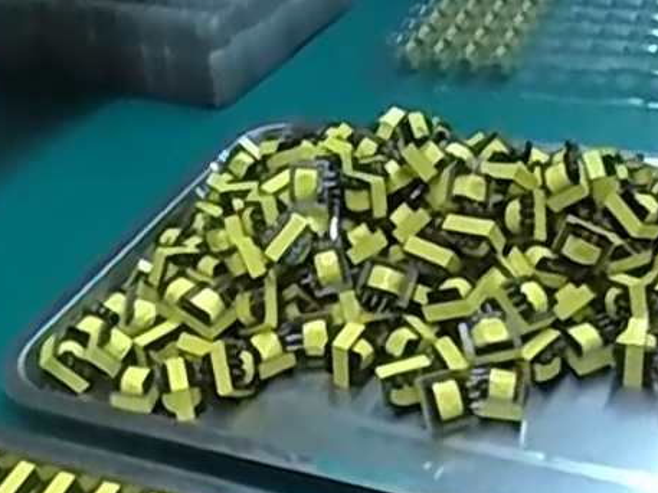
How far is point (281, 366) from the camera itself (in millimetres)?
485

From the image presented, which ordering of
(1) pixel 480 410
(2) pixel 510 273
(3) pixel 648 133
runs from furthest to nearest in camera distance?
(3) pixel 648 133, (2) pixel 510 273, (1) pixel 480 410

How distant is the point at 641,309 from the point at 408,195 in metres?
0.125

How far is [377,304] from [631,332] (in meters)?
0.118

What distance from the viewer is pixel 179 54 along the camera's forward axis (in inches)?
29.43

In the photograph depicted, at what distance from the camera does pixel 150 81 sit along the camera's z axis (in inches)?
30.61

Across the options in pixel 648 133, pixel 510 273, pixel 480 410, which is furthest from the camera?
pixel 648 133

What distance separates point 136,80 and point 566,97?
12.63 inches

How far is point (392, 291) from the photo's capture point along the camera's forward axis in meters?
0.485

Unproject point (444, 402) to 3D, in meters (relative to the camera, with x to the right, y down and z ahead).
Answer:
(0.050, 0.068, 0.441)

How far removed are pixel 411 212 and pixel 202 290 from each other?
107 mm

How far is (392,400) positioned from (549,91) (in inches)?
13.24

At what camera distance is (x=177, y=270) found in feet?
1.711

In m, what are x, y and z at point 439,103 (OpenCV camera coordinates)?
(0.083, -0.107, 0.766)

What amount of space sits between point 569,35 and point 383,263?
353 millimetres

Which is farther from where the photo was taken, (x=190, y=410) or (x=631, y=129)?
(x=631, y=129)

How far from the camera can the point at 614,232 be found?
48.4 cm

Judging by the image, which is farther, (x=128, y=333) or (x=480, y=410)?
(x=128, y=333)

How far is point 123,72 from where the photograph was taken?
30.99 inches

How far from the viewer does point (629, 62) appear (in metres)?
0.720

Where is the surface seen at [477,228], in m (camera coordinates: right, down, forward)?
(0.069, -0.008, 0.473)

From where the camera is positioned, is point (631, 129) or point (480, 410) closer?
point (480, 410)

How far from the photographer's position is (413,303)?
485 mm
